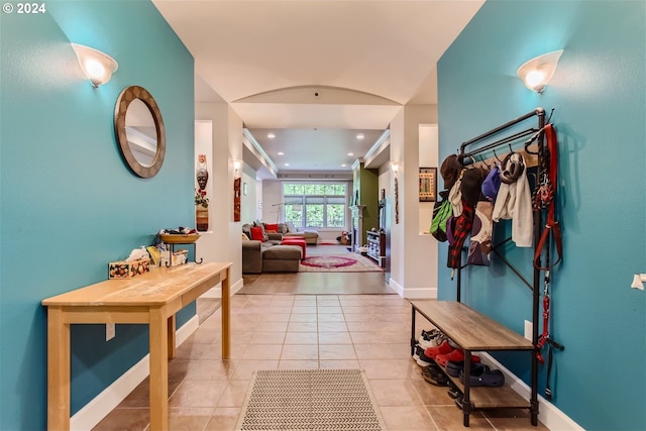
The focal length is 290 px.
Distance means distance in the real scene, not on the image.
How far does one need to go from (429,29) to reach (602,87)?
5.41 ft

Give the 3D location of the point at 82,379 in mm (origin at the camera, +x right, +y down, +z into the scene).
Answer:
(-1269, 862, 1532)

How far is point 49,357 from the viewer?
1.27 metres

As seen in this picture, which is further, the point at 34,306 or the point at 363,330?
the point at 363,330

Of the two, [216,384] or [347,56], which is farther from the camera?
[347,56]

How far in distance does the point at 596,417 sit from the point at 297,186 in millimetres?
11323

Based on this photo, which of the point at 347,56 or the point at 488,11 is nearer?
the point at 488,11

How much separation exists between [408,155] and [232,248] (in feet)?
9.39

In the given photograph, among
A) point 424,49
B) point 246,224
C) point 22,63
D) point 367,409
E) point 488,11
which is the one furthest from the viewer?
point 246,224

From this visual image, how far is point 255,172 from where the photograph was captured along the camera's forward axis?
31.4ft

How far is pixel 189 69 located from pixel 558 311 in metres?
3.46

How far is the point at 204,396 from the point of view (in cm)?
187

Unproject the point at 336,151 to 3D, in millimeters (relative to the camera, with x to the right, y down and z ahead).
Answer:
(377, -1761, 8047)

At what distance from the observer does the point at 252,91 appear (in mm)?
3807

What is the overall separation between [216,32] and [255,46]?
0.38 m

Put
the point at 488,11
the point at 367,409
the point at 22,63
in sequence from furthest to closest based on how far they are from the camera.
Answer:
the point at 488,11 → the point at 367,409 → the point at 22,63

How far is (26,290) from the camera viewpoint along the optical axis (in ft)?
4.00

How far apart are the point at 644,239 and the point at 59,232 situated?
2.49 metres

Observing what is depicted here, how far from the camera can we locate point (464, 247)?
2404 millimetres

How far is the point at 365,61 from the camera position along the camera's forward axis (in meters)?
3.09

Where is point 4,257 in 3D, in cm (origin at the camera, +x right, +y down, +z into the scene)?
(-123, 16, 112)

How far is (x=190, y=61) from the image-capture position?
2.88 metres

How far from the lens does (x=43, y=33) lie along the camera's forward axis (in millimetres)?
1304
